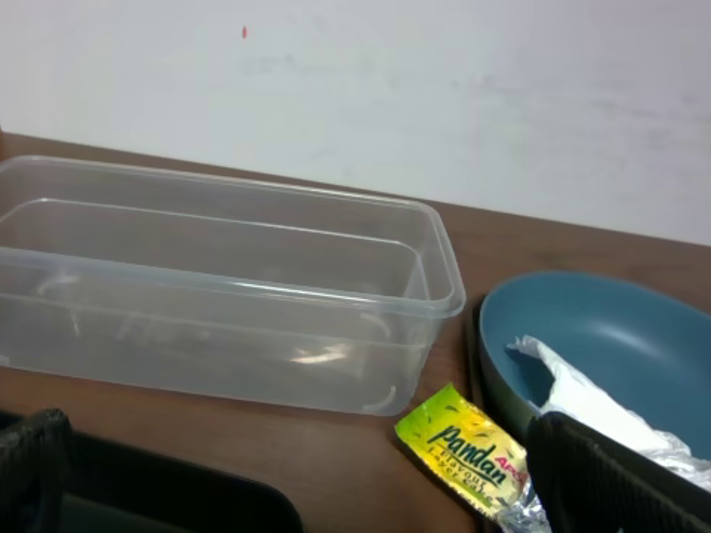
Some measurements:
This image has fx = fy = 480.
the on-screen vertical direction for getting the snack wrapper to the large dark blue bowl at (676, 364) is up
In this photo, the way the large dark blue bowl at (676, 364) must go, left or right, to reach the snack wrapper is left.
